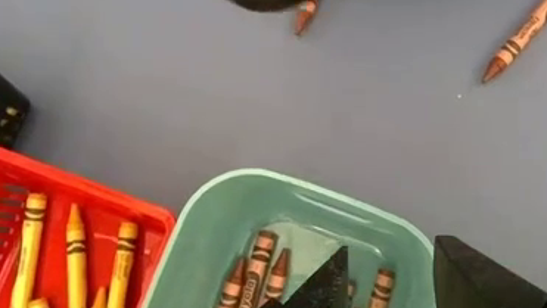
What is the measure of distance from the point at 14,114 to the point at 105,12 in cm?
7.2

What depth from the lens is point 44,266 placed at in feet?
0.830

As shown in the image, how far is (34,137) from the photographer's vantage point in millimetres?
273

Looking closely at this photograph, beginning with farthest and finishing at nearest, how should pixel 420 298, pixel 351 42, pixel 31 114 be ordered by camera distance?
pixel 31 114, pixel 351 42, pixel 420 298

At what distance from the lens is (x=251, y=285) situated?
0.736 ft

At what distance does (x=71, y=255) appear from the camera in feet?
0.803

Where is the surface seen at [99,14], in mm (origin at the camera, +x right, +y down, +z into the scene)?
(-95, -77, 281)

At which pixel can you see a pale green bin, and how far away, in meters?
[300,207], 0.216 meters

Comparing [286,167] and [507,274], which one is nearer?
[507,274]

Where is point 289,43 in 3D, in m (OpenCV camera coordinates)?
(0.009, -0.058, 0.256)

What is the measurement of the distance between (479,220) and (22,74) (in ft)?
0.839

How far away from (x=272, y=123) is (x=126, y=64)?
0.288 feet

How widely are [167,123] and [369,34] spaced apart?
0.116 metres

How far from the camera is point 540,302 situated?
6.6 centimetres

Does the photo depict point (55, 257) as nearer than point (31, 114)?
Yes

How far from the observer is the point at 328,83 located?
0.248 metres

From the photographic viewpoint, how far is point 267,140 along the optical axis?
24.8 cm

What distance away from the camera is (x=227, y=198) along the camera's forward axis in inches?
7.83
